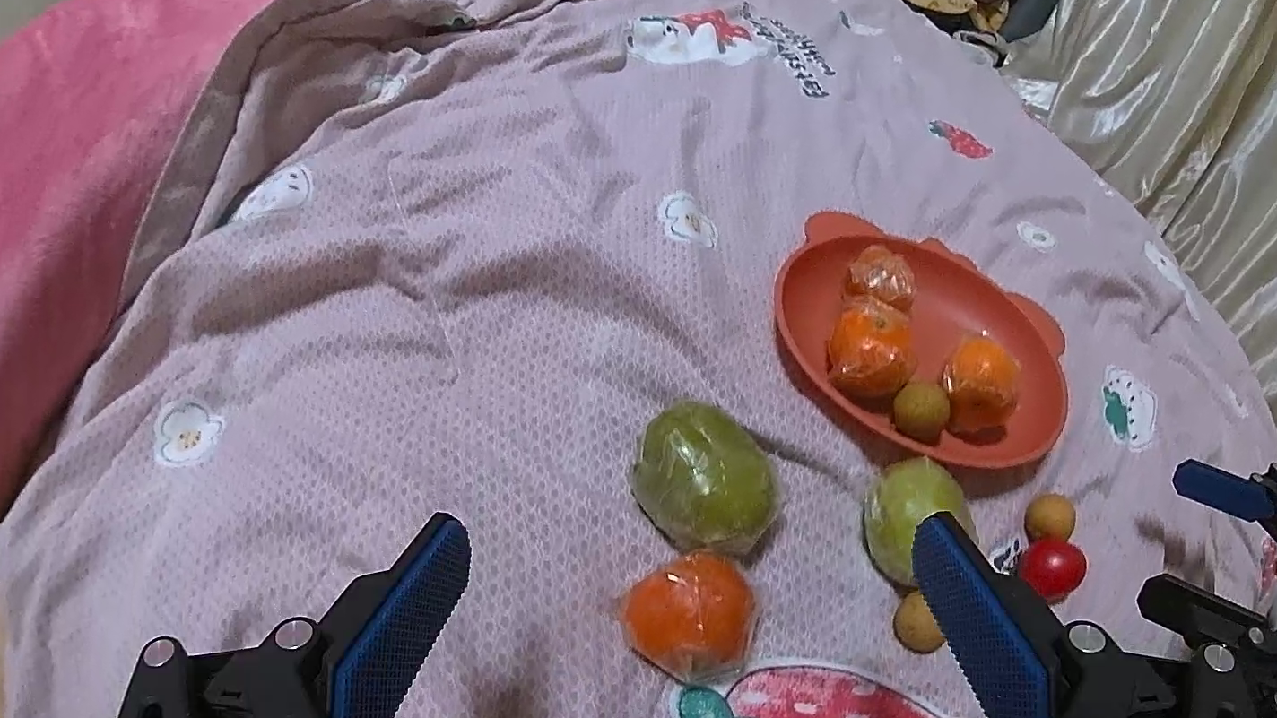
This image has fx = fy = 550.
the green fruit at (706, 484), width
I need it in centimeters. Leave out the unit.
5.2
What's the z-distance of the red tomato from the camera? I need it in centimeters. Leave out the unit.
19.0
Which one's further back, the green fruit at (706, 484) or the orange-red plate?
orange-red plate
